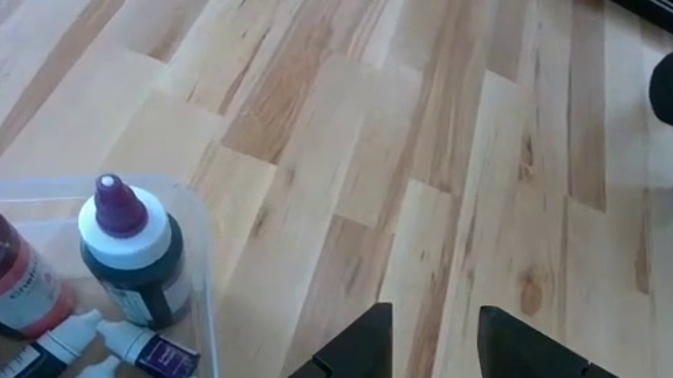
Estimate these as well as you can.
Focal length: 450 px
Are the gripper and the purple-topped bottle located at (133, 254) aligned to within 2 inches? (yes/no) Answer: No.
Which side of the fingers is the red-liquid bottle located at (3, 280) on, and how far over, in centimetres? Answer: Left 15.4 centimetres.
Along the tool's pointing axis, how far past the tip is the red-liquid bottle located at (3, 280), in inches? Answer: ~1.9 inches.
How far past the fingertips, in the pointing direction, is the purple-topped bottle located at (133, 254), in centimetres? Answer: ~4.9 centimetres.
